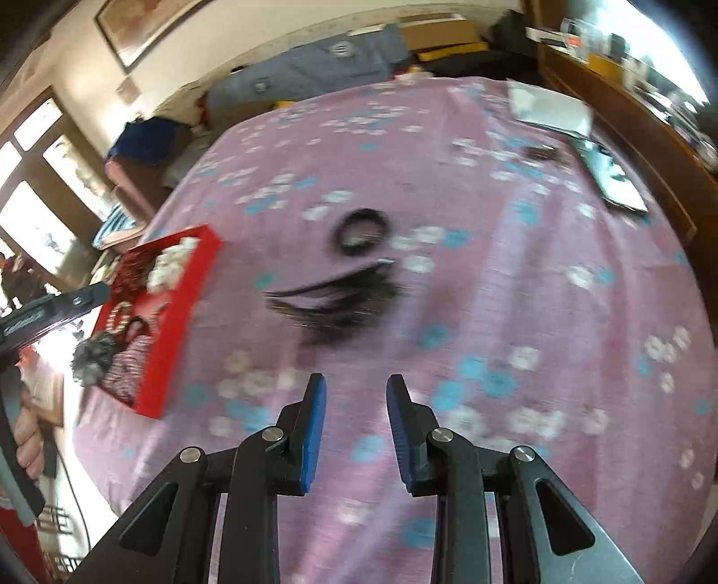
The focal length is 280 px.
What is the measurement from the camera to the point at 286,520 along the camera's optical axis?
0.502 feet

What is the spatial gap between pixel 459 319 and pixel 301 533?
0.648ft

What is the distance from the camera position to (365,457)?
0.166m

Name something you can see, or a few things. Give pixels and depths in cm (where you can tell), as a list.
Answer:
- bedspread (516, 292): 19.1 cm
- black ring-shaped band (361, 232)
- wooden cabinet (651, 148)

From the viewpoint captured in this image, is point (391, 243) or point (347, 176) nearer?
point (391, 243)

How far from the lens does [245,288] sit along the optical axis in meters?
0.270

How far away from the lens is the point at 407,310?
211mm

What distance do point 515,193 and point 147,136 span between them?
6.597 ft

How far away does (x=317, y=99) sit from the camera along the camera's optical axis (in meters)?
0.515

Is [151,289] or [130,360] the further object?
[151,289]

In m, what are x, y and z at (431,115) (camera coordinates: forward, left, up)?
(0.356, -0.126, 0.317)

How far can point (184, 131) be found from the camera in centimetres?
138.9

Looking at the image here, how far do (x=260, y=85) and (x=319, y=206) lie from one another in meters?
1.684

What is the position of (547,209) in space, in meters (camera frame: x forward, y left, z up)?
(0.219, -0.197, 0.103)

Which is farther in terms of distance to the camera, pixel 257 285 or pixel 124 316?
pixel 124 316

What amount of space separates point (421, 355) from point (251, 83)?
1943mm

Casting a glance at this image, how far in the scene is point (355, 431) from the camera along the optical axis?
0.177 metres

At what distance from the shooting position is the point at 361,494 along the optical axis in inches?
6.06
